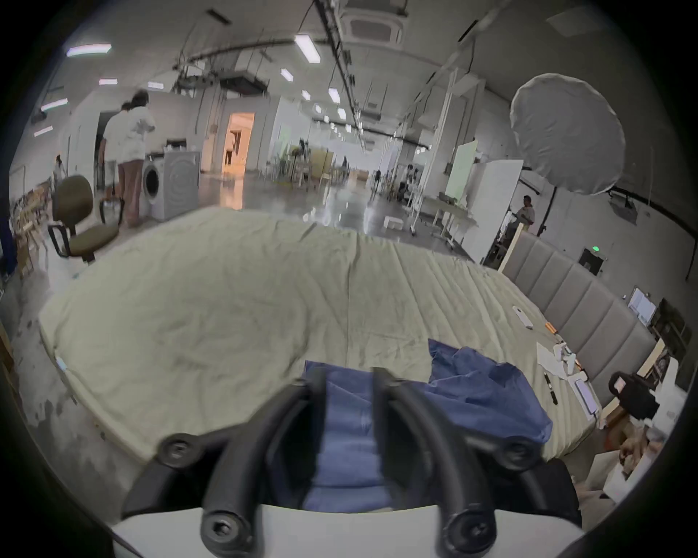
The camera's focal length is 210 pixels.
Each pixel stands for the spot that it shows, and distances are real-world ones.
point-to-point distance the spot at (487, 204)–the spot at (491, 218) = 0.33 metres
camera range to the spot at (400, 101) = 5.65 metres
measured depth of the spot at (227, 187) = 3.96 metres
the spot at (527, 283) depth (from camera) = 0.94 metres
